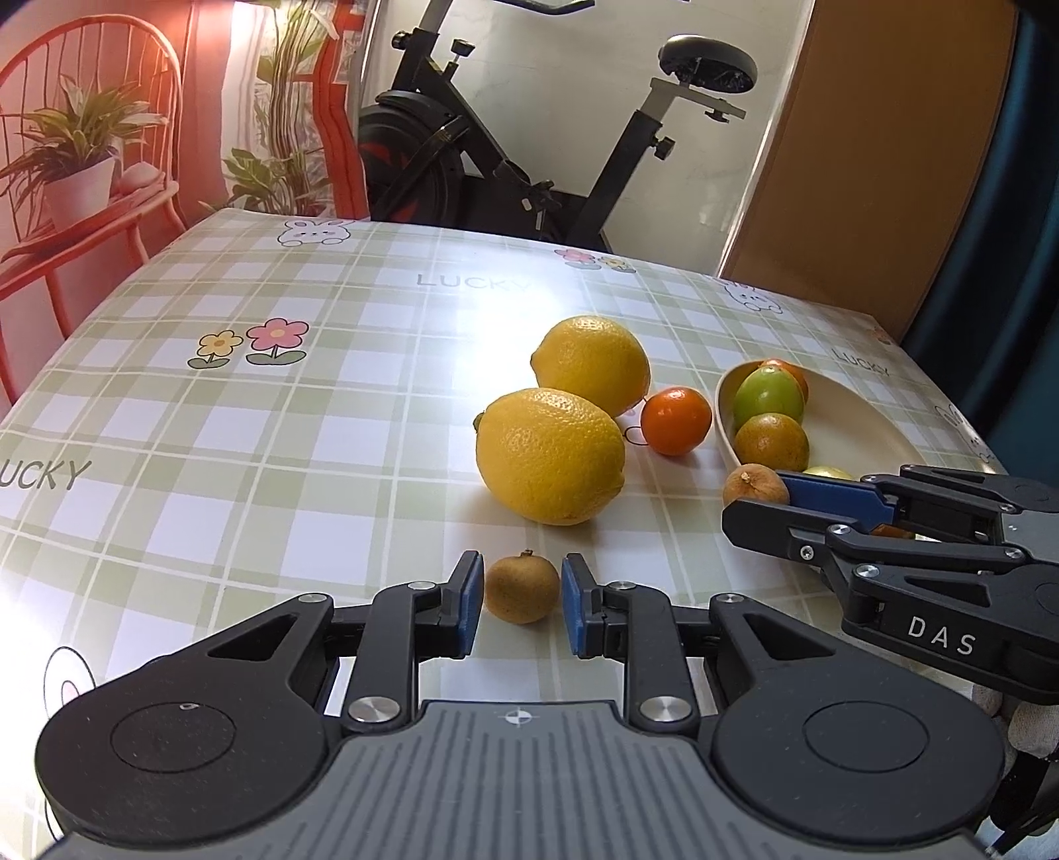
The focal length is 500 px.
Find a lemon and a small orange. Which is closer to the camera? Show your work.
Lemon: pixel (549, 452), depth ≈ 18.7 cm
Small orange: pixel (678, 416), depth ≈ 24.7 cm
Comparison: 18.7 < 24.7
Answer: lemon
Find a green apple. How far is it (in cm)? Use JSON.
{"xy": [770, 389], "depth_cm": 25.8}
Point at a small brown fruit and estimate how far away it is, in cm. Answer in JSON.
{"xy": [752, 481], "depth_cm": 17.1}
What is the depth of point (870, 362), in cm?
44.4
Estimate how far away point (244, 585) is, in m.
0.166
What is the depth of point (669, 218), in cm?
123.6
